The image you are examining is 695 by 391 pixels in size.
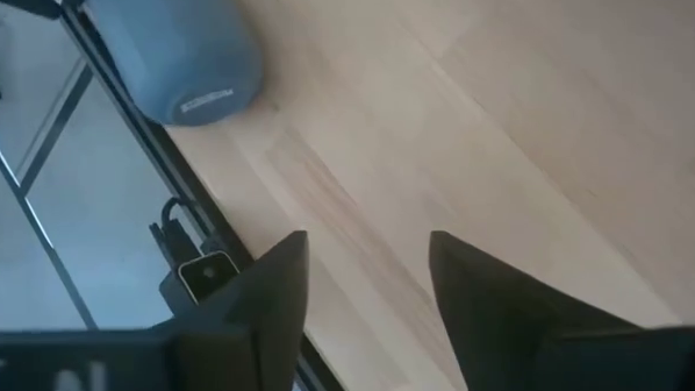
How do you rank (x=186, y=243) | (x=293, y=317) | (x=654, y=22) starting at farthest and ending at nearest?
(x=186, y=243), (x=654, y=22), (x=293, y=317)

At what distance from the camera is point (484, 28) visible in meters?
0.20

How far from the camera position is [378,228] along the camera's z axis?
0.778ft

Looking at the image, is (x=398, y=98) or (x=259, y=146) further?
(x=259, y=146)

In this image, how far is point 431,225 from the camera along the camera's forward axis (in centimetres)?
22.3

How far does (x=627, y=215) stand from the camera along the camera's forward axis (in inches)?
7.22

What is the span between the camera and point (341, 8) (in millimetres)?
236

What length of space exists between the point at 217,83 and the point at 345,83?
0.254 ft

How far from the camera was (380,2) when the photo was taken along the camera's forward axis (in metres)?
0.23

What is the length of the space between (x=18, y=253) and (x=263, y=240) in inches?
93.24

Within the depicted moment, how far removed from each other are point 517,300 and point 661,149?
0.16 meters

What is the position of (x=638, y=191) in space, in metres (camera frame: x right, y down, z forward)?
(0.138, -0.002, 0.181)

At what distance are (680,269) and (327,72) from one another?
21.2 centimetres

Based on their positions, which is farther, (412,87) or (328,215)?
(328,215)

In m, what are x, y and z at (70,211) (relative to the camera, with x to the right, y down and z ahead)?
(-1.243, 0.070, 1.661)

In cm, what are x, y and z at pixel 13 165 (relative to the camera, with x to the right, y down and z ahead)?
(-174.2, -15.5, 192.0)

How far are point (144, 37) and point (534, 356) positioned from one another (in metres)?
0.23

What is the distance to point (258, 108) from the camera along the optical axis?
0.27 meters

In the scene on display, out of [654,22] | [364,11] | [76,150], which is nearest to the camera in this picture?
[654,22]

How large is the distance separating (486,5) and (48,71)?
218.8cm

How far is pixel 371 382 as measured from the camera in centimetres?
24.8

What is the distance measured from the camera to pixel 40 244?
1.85 meters

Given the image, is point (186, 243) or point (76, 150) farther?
point (76, 150)
